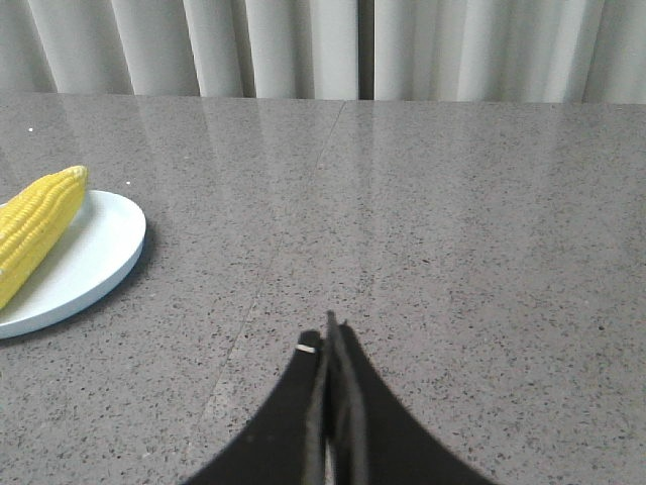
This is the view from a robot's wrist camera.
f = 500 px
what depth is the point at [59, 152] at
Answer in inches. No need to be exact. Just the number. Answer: 24
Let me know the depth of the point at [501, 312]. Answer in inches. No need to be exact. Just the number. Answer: 14
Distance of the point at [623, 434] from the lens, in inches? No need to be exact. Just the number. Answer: 11
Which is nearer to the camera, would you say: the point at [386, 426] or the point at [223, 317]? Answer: point at [386, 426]
